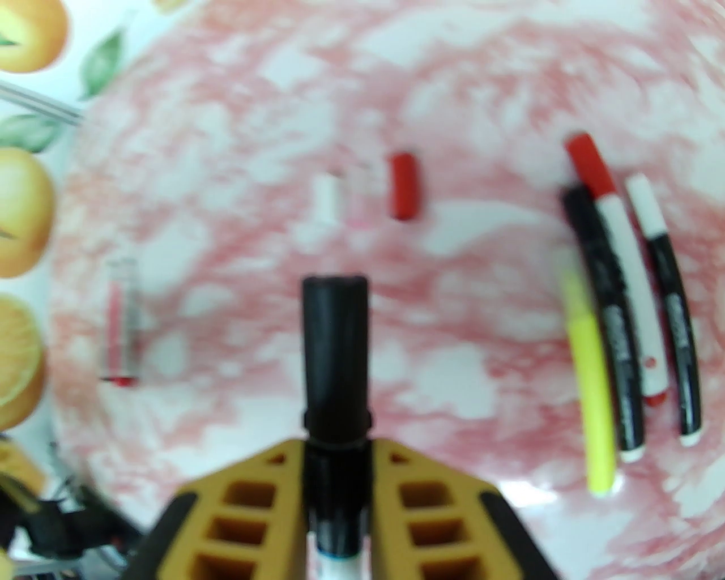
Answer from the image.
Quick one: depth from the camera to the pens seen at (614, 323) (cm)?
13.8
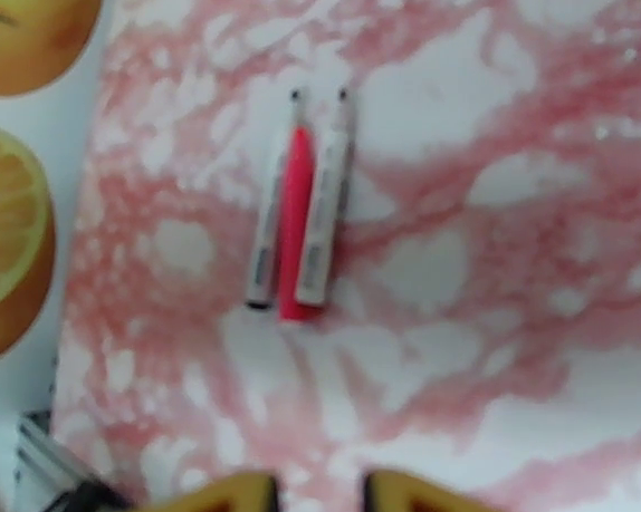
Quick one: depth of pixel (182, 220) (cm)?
55.4
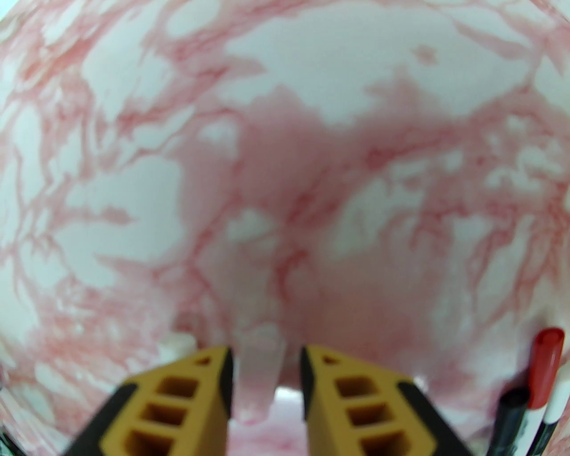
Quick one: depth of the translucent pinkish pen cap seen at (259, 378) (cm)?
10.1
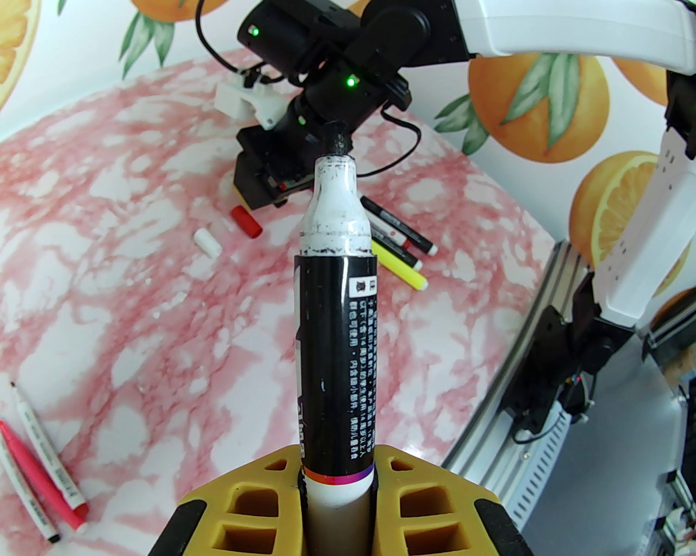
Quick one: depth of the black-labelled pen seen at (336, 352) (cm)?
6.3
